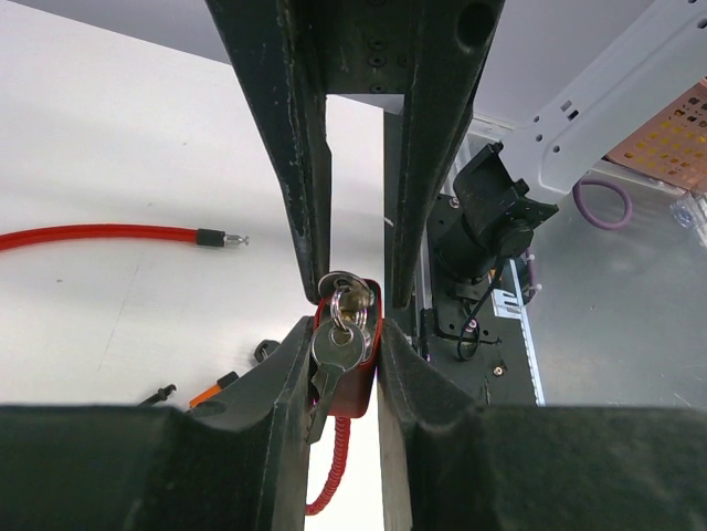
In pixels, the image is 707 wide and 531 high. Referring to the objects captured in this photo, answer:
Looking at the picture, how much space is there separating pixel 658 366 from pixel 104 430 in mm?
624

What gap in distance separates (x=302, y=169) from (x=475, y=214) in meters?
0.312

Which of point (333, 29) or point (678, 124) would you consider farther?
point (678, 124)

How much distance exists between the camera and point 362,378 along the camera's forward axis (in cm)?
11.9

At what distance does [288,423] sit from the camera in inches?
3.22

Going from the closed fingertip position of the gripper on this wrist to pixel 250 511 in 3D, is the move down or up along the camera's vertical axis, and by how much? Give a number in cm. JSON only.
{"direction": "down", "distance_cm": 1.7}

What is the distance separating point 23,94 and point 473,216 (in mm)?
489

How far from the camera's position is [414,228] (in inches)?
4.69

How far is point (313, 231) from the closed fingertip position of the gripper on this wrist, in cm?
4.0

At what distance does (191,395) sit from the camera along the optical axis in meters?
0.344

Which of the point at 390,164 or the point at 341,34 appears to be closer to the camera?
the point at 341,34

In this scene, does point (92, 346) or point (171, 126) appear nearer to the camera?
point (92, 346)

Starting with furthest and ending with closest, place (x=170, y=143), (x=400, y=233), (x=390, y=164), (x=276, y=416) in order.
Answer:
1. (x=390, y=164)
2. (x=170, y=143)
3. (x=400, y=233)
4. (x=276, y=416)

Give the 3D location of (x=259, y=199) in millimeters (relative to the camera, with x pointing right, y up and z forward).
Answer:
(-107, 79, 472)

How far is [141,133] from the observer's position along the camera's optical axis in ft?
1.553

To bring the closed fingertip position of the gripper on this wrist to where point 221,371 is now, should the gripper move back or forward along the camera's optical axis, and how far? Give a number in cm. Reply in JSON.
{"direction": "forward", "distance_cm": 21.2}

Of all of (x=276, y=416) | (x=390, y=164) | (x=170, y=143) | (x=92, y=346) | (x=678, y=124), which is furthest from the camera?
(x=678, y=124)

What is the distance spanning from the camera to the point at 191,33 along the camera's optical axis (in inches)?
23.76

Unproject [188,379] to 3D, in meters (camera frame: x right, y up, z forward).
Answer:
(-0.137, -0.089, 0.350)

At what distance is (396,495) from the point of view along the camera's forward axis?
8.5cm

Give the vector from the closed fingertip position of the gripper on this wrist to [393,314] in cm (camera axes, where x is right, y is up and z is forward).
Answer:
(4.3, -2.7, 30.5)

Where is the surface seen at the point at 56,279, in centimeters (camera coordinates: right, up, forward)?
(-25.5, -0.7, 36.2)

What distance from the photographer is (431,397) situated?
8.0cm

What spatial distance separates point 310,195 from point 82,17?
67.7 cm

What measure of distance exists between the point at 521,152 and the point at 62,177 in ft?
1.415

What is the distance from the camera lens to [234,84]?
563mm

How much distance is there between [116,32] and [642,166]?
2.700 feet
